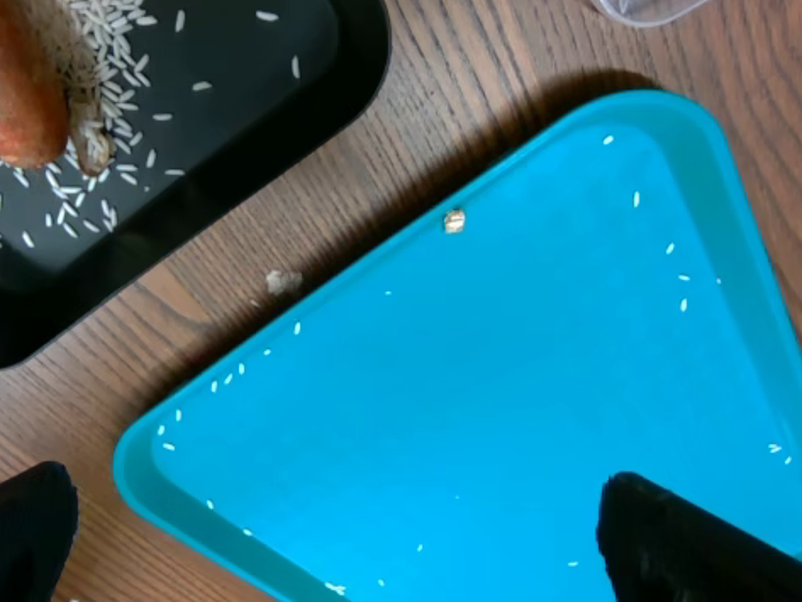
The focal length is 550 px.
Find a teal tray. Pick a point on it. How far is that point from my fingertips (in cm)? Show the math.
Where the fingertips would meet: at (333, 493), depth ≈ 9.5 cm
Teal tray: at (399, 440), depth ≈ 28.2 cm
Ahead = object depth - fingertip depth = 28.2 - 9.5 = 18.7 cm
Right of the fingertips ≈ 3.2 cm
Down from the fingertips ≈ 3.9 cm
Distance = √(ahead² + right² + down²) = √(18.7² + 3.2² + 3.9²) = 19.4 cm
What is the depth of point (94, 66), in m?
0.179
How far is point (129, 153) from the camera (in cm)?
19.5
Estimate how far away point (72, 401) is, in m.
0.253
